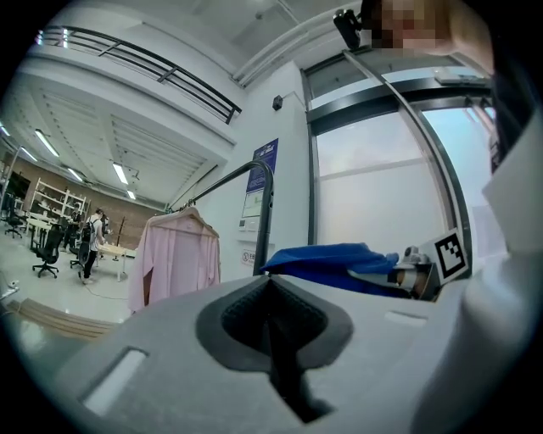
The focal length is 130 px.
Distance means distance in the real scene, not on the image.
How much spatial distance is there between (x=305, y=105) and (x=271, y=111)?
1.389ft

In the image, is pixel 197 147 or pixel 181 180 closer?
pixel 197 147

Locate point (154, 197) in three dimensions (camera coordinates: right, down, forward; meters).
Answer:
(-4.219, -0.678, 3.637)

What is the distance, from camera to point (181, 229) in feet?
2.160

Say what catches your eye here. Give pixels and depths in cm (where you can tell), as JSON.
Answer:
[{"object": "pole", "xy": [265, 211], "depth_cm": 26.7}, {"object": "cloth", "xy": [327, 258]}]

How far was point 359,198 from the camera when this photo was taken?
2.713 feet

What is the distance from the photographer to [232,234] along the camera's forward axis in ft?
3.494

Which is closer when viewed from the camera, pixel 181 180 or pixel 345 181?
pixel 345 181

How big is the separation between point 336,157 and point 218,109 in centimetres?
211.3

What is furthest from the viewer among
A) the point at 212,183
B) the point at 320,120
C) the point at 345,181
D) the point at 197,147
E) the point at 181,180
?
the point at 181,180

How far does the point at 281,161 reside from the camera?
0.896 meters

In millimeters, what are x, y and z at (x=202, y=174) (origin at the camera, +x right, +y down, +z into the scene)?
(-1318, -790, 2185)

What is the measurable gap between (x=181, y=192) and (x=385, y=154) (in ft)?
13.892

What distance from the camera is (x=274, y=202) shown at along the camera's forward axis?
83.7cm

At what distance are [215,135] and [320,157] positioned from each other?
1.375 m

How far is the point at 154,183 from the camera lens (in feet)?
9.041

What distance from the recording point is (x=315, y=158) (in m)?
1.078

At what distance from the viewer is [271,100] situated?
134.7cm
